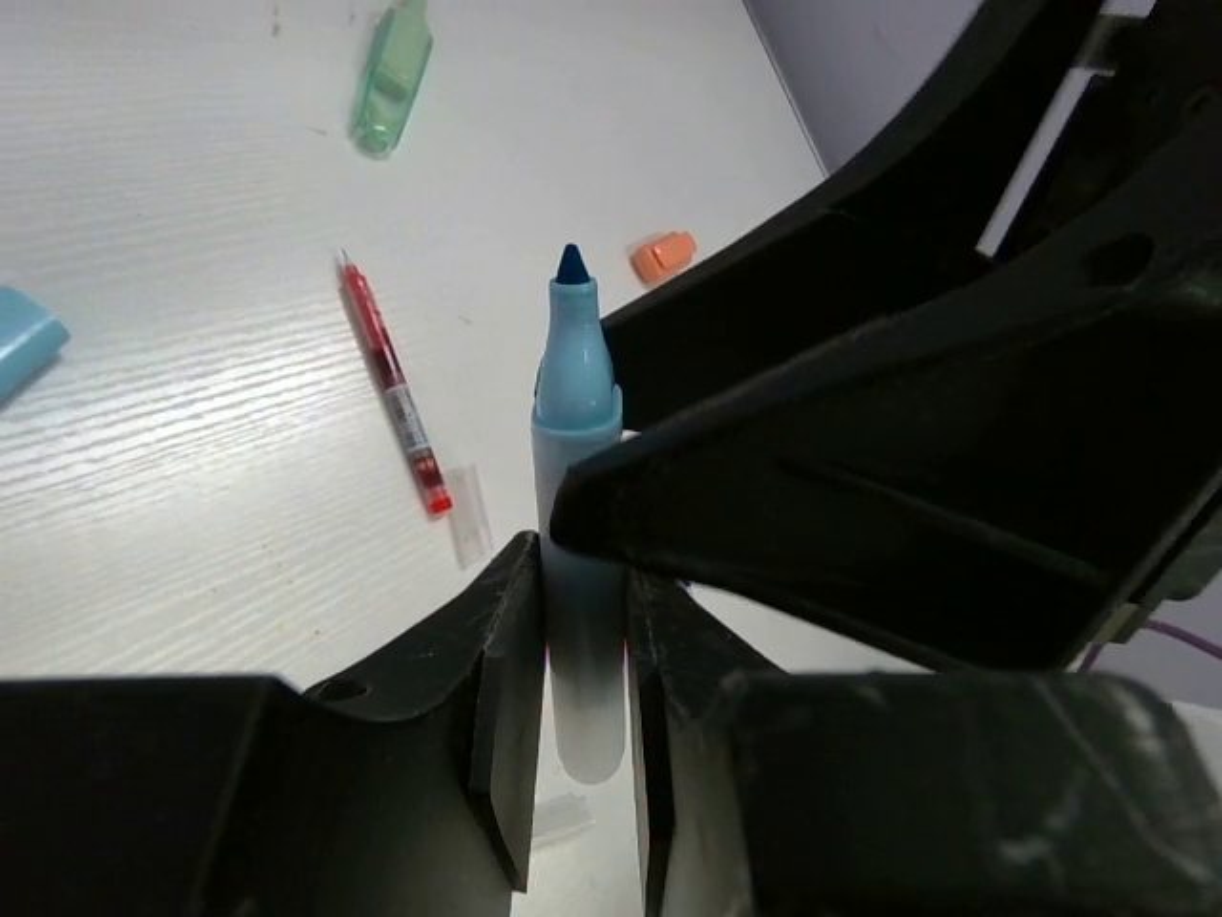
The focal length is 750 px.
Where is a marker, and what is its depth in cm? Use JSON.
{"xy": [409, 428], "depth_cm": 32.1}
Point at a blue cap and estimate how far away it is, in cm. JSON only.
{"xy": [31, 333], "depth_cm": 23.4}
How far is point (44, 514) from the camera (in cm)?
23.6
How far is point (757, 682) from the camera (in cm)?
3.4
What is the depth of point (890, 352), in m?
0.095
